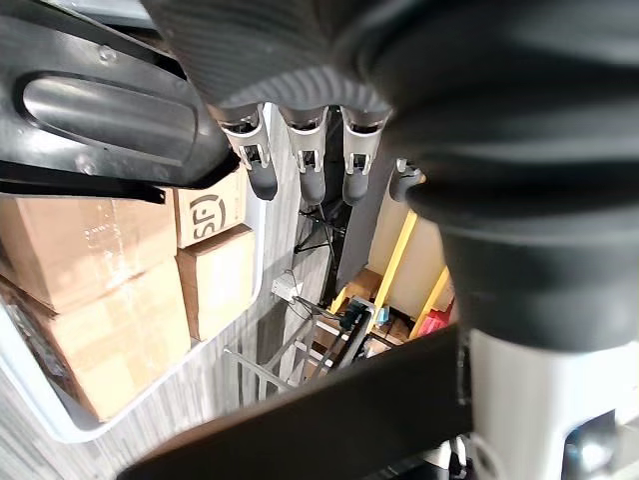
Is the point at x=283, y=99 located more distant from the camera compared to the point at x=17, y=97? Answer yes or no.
No.
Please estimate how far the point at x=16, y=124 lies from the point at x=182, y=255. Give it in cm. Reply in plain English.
The direct distance between the point at x=16, y=124 and the point at x=182, y=255 works out to 27.2cm.
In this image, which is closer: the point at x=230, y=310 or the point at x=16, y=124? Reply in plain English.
From the camera's viewpoint, the closer of the point at x=230, y=310 and the point at x=16, y=124 is the point at x=16, y=124.
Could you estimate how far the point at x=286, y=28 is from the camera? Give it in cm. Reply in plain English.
The point at x=286, y=28 is at a depth of 6.0cm.
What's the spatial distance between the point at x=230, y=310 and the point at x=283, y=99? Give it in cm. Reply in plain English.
The straight-line distance between the point at x=230, y=310 and the point at x=283, y=99 is 58.3cm.
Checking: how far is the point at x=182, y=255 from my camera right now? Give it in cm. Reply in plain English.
The point at x=182, y=255 has a depth from the camera of 47.0cm.
